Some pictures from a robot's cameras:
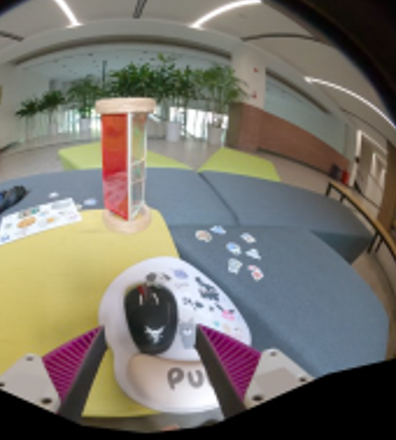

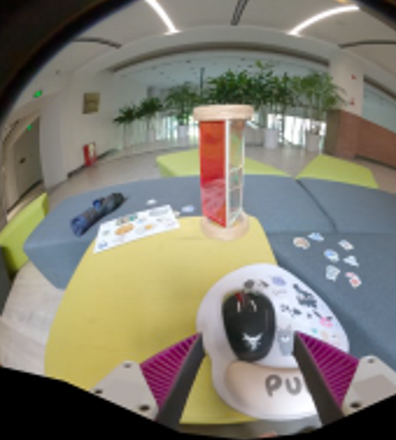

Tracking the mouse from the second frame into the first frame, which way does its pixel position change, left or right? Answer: left
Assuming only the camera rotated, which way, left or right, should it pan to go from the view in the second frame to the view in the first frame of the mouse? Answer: right
